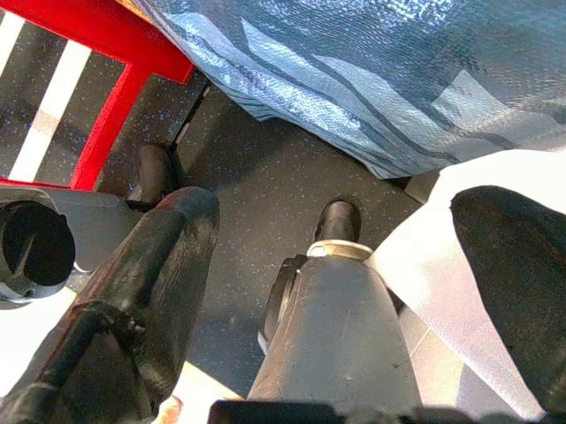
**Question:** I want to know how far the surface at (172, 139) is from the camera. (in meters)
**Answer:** 0.644m

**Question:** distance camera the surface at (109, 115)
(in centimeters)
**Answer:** 50.7cm

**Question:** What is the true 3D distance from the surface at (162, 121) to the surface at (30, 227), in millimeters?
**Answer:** 378mm

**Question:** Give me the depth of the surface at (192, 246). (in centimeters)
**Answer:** 7.6cm

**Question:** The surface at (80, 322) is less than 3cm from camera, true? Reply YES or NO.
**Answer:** NO

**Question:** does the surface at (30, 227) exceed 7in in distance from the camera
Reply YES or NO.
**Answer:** YES

